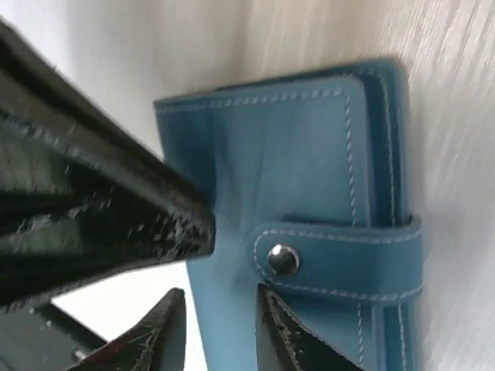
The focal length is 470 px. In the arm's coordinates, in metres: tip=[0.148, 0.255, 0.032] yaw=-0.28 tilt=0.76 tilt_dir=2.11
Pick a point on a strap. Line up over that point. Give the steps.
Strap: at (361, 265)
Where the gripper would land: (241, 283)
Error right in the picture ≈ 0.041 m
Error up in the picture ≈ 0.020 m
Picture right, in the arm's axes = (cos(yaw), sin(yaw)) = (cos(-0.28), sin(-0.28)) = (0.961, -0.276)
Picture up, in the arm's axes = (-sin(yaw), cos(yaw)) = (0.276, 0.961)
Move = error right × picture right + error up × picture up = 0.041 × (0.961, -0.276) + 0.020 × (0.276, 0.961) = (0.045, 0.008) m
Target = tip + move = (0.148, 0.255) + (0.045, 0.008) = (0.193, 0.263) m
Length of the move = √(0.045² + 0.008²) = 0.046 m
Lined up before the move (within 0.02 m)? 0.046 ≥ 0.02, so no
